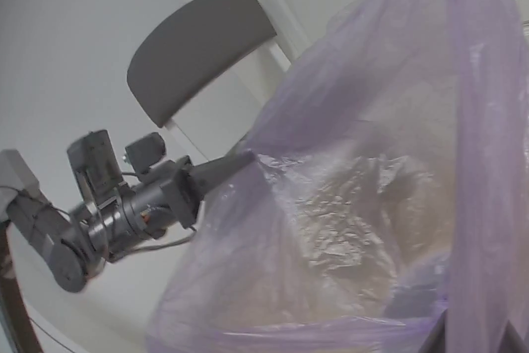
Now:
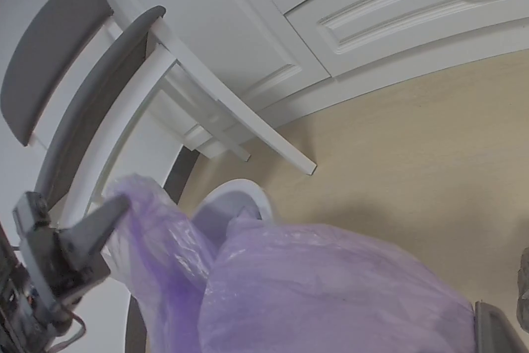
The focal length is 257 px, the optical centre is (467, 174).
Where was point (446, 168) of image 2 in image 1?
out of view
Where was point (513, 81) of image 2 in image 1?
out of view
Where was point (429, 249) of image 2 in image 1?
out of view
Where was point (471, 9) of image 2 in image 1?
out of view
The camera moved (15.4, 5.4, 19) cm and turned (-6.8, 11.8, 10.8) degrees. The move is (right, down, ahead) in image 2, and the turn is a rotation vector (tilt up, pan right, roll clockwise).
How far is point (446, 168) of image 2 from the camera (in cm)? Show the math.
In image 1: out of view, so can't triangulate
Depth by eye ≈ 41.9 cm
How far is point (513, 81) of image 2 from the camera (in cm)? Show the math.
In image 1: out of view, so can't triangulate
Depth by eye ≈ 48.2 cm
